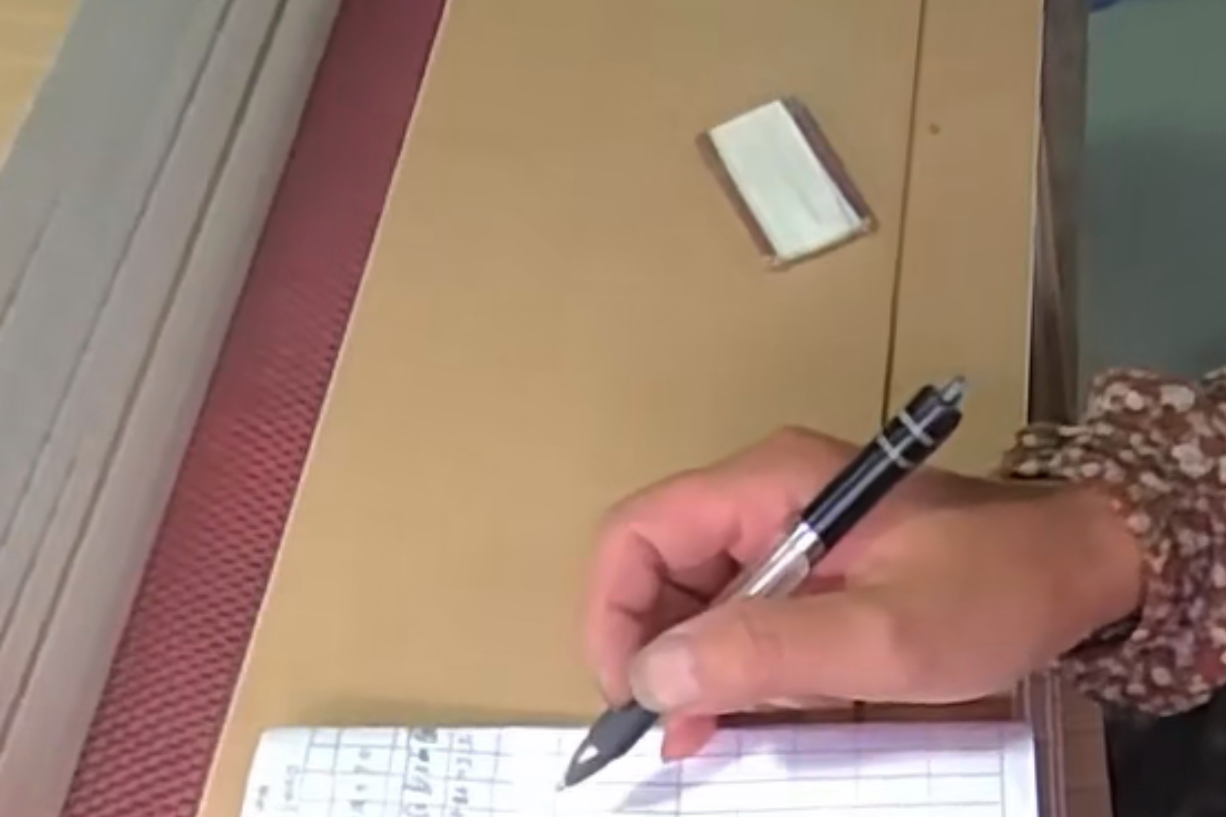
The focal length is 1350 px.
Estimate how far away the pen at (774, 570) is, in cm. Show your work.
Edge pixels: (562, 787), (965, 384)
Actual size across the view ≈ 13.5 cm
Apparent size = sqrt((965 - 562)^2 + (787 - 384)^2) = 570 px
Distance from the camera = focal length * actual size / apparent size = 1350 * 13.5 / 570 = 32.0 cm
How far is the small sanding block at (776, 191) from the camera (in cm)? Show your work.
Edge pixels: (744, 110), (827, 251)
Actual size across the view ≈ 5.5 cm
Apparent size = sqrt((827 - 744)^2 + (251 - 110)^2) = 164 px
Distance from the camera = focal length * actual size / apparent size = 1350 * 5.5 / 164 = 45.3 cm
